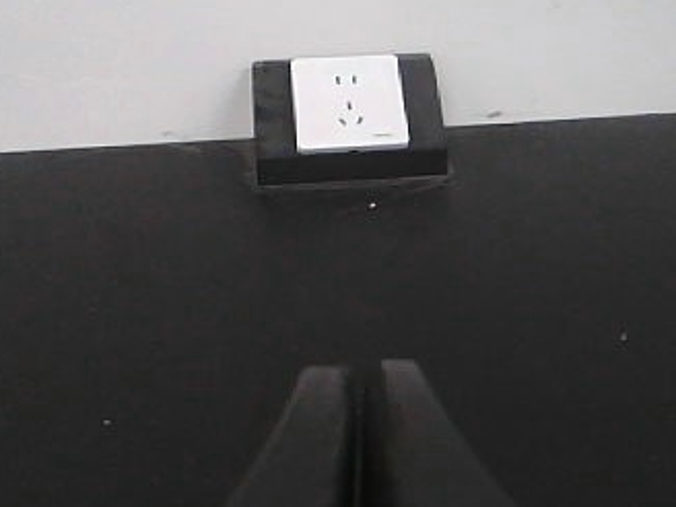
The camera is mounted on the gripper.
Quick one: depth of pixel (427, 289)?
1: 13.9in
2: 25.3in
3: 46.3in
2
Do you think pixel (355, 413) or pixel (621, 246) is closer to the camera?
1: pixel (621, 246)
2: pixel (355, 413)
2
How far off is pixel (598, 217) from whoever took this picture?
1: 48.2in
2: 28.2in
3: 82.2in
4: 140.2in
2
